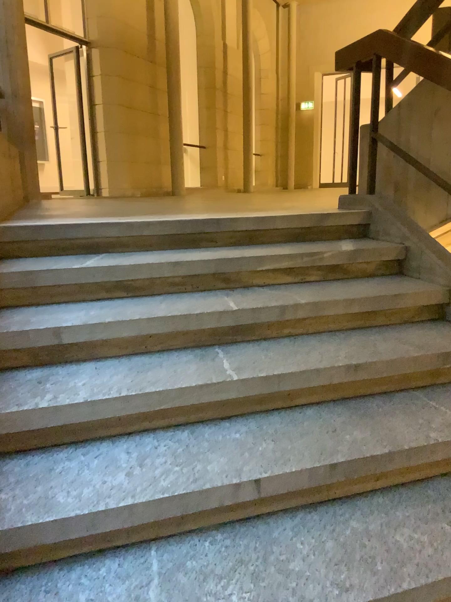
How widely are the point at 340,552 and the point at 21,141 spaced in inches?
159

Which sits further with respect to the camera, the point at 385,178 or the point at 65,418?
the point at 385,178

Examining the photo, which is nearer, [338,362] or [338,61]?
[338,362]

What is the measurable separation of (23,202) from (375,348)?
2.85 metres

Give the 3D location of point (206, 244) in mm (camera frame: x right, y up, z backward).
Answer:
(-89, 249, -2502)

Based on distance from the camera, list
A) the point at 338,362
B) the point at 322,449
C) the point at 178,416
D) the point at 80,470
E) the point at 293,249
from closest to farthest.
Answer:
the point at 80,470 < the point at 322,449 < the point at 178,416 < the point at 338,362 < the point at 293,249

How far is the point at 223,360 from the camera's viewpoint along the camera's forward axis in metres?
1.82

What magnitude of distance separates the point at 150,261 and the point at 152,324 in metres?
0.39

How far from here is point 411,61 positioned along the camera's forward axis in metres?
2.39

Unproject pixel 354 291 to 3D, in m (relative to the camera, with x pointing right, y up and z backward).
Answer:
(0.57, 0.01, -2.18)

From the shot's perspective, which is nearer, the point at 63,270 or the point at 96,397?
the point at 96,397

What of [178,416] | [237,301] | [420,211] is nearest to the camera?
[178,416]

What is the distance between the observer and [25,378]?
1.67 metres

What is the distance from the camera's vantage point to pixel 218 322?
77.0 inches

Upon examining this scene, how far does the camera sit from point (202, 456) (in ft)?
4.80

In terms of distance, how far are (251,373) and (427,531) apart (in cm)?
68

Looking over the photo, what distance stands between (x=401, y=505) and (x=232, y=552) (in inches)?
21.1

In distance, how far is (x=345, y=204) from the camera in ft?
9.49

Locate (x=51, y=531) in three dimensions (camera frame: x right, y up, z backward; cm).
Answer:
(-42, -58, -123)

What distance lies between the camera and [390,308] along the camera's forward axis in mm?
2166

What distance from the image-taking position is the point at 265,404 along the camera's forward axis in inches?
68.3

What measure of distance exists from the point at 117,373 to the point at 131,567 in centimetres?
62

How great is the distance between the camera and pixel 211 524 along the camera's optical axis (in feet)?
4.56
